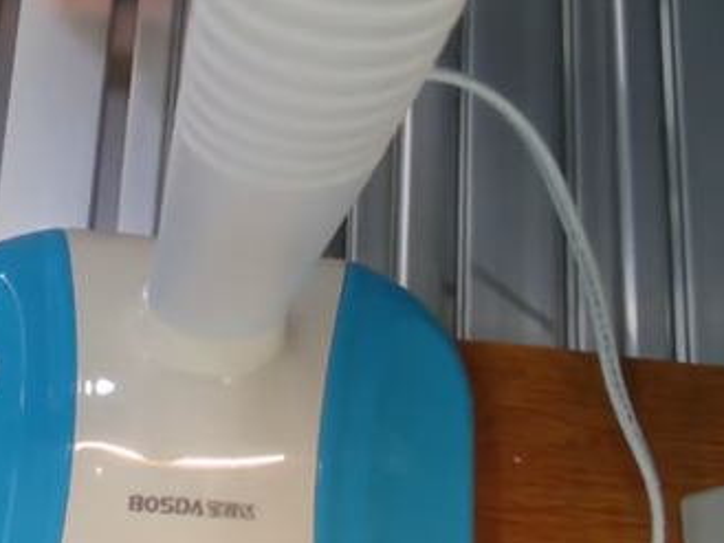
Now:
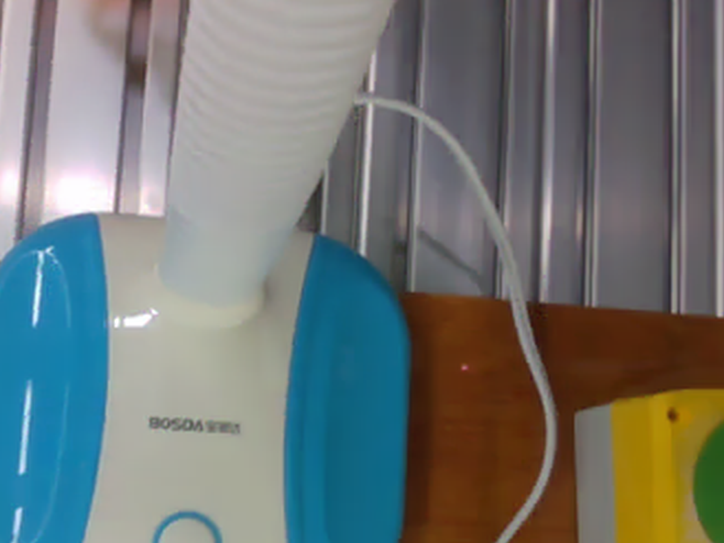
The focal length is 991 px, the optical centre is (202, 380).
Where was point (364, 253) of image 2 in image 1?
[407, 288]
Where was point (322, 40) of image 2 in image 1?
out of view
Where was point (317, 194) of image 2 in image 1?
[344, 221]
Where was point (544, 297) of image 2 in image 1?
[632, 353]
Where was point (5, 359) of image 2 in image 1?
out of view
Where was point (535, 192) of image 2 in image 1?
[613, 223]
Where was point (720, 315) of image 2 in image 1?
out of view
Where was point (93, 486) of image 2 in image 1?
out of view
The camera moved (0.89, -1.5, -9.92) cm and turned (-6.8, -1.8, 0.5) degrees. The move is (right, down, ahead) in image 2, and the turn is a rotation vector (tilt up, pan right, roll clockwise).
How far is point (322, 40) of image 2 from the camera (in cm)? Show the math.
Same point in image 1: out of view, so can't triangulate
Depth by eye ≈ 17.8 cm
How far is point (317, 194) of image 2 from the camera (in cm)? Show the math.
Same point in image 1: (344, 221)
Lens distortion: small
Corrected for the turn = (344, 221) rotated by (6.8, 1.8, -0.5) degrees = (378, 95)
Parallax in y = 95 − 194 = -99 px
Pixels from centre = 95 − 380 = -285 px
Depth = (focal length × move down − pixels from centre × move ahead) ÷ parallax = (991 × (-1.5) − (-285) × (-9.92)) ÷ (-99) = (-1486.5 − 2827.2) ÷ (-99) = -4313.7 ÷ (-99) = 43.6 cm
